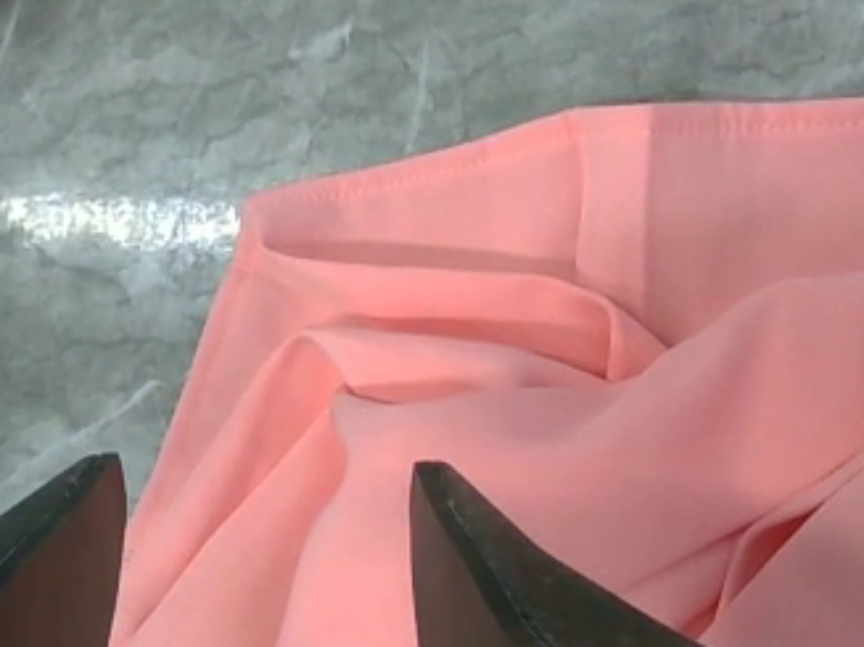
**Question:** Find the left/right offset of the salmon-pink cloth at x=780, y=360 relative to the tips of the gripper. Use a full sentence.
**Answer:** Compared with the fingertips, the salmon-pink cloth at x=780, y=360 sits off to the side by 100 millimeters to the right.

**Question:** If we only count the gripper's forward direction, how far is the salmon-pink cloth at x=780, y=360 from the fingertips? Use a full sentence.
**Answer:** Moving straight along its axis, the tool tip reaches the level of the salmon-pink cloth at x=780, y=360 after 48 millimeters.

